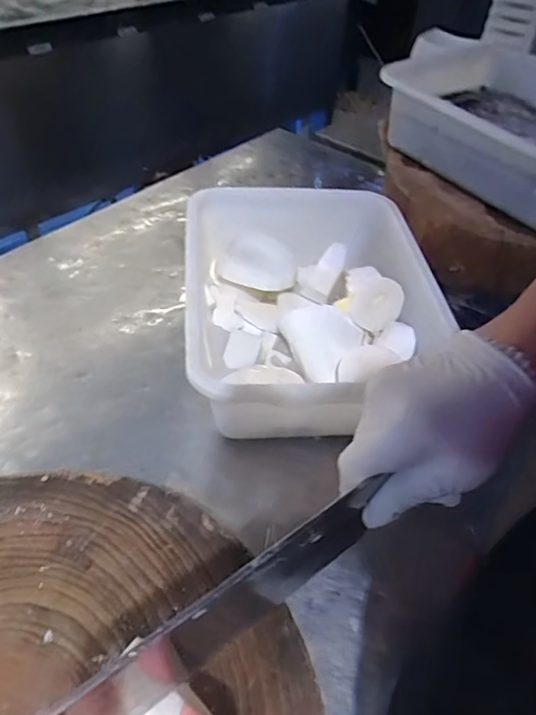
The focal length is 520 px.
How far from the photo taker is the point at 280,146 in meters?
1.07

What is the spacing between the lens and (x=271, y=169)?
3.396 ft

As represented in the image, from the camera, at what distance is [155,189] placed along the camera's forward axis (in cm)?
95.2

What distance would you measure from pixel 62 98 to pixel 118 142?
0.659 feet

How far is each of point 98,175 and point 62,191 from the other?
112 millimetres

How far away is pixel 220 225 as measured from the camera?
2.351ft

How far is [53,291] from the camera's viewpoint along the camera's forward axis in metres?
0.76

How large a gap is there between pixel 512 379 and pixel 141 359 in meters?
0.51

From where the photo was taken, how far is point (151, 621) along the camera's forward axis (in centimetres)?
37.6

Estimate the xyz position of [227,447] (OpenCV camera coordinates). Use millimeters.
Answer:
(-47, 104, 601)

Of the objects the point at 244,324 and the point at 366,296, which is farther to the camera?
the point at 244,324

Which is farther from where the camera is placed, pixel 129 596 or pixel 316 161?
pixel 316 161

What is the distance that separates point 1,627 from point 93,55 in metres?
1.18

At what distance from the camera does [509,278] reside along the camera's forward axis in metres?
0.79

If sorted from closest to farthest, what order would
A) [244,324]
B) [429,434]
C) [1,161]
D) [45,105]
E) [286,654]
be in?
[429,434] < [286,654] < [244,324] < [45,105] < [1,161]

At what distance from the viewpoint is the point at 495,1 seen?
1.49 metres

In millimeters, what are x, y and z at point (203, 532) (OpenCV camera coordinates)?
(-52, 141, 420)

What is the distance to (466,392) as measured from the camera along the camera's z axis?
26.9 cm

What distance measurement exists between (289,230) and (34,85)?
75.3cm

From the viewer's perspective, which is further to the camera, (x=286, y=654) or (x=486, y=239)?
(x=486, y=239)

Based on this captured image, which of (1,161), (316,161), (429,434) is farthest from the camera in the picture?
(1,161)

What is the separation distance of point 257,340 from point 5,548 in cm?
39.9

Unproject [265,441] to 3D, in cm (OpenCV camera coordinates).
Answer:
(-0.3, 9.8, 60.6)
